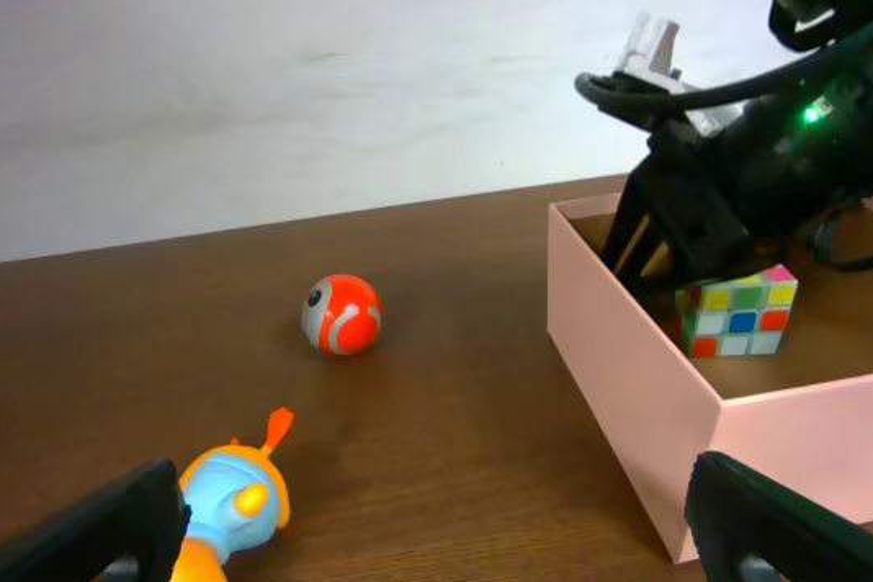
gap fingertips the red ball at (344, 303) - 29 cm.
the orange-and-blue toy at (234, 489) L/R - Left.
the orange-and-blue toy at (234, 489) distance to camera - 25 cm.
fingertip plane to the multicoloured puzzle cube at (731, 313) - 22 cm.
the multicoloured puzzle cube at (731, 313) L/R - Right.
